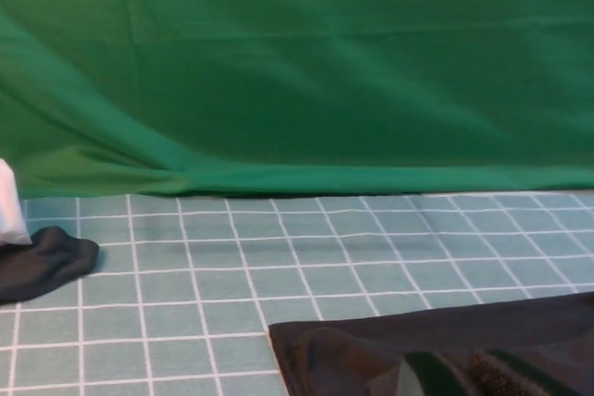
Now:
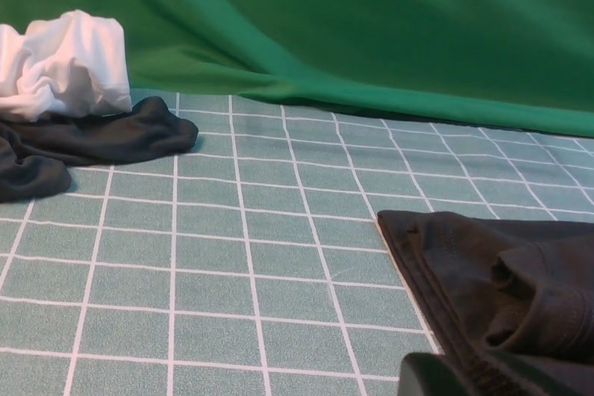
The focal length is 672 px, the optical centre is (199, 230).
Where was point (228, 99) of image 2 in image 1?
[127, 198]
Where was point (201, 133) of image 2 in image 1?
[103, 246]
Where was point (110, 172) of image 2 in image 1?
[17, 312]
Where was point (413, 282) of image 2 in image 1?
out of view
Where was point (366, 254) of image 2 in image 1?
[259, 378]
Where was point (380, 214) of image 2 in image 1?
[271, 327]
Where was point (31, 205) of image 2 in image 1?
out of view
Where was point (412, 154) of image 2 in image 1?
[299, 242]
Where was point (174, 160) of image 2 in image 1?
[79, 285]
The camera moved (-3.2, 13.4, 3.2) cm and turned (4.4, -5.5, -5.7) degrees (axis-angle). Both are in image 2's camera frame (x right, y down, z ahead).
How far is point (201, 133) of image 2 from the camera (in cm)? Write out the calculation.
In image 1: (103, 246)
Lens distortion: small
With the camera's turn undone = (103, 246) rotated by (-4.4, 5.5, 5.7) degrees = (164, 291)
Parallax in y = 291 - 133 = 158 px
Pixels from centre = 291 - 230 = 61 px
Depth = (focal length * move down - pixels from centre * move ahead) / parallax = (672 * 13.4 - 61 * 3.2) / 158 = (9004.8 - 195.2) / 158 = 8809.6 / 158 = 55.8 cm
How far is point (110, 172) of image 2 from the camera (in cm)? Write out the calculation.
In image 1: (17, 312)
Lens distortion: small
With the camera's turn undone = (17, 312) rotated by (-4.4, 5.5, 5.7) degrees = (73, 347)
Parallax in y = 347 - 172 = 175 px
Pixels from centre = 347 - 230 = 117 px
Depth = (focal length * move down - pixels from centre * move ahead) / parallax = (672 * 13.4 - 117 * 3.2) / 175 = (9004.8 - 374.4) / 175 = 8630.4 / 175 = 49.3 cm
